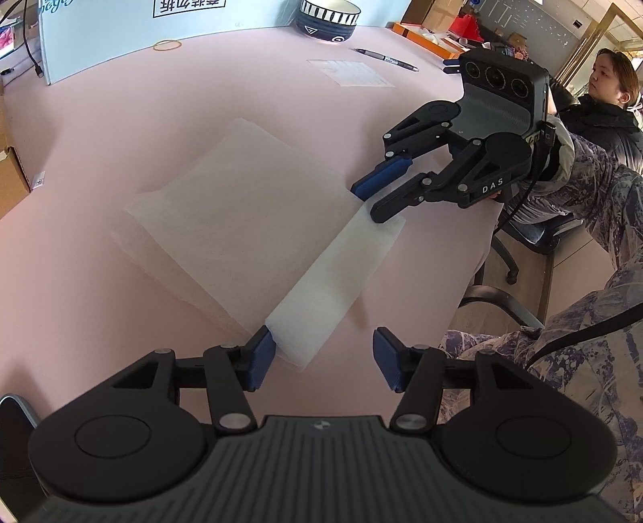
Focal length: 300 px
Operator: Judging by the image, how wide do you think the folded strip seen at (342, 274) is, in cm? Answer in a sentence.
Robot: The folded strip seen at (342, 274) is approximately 3.8 centimeters in width.
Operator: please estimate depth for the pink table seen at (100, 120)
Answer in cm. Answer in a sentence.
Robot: Looking through the camera, the pink table seen at (100, 120) is about 21.7 centimeters away.
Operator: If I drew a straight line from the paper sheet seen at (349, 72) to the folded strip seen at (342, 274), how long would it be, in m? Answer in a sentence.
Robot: A straight line from the paper sheet seen at (349, 72) to the folded strip seen at (342, 274) would be 0.359 meters long.
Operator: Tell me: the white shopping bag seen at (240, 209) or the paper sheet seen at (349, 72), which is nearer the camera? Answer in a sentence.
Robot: Comparing the white shopping bag seen at (240, 209) and the paper sheet seen at (349, 72), the smaller distance from the camera belongs to the white shopping bag.
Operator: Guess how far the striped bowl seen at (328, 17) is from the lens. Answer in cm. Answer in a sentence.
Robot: The striped bowl seen at (328, 17) is at a depth of 40.2 centimeters.
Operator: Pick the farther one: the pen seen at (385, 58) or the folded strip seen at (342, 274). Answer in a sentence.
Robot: Given the pen seen at (385, 58) and the folded strip seen at (342, 274), the farther one from the lens is the pen.
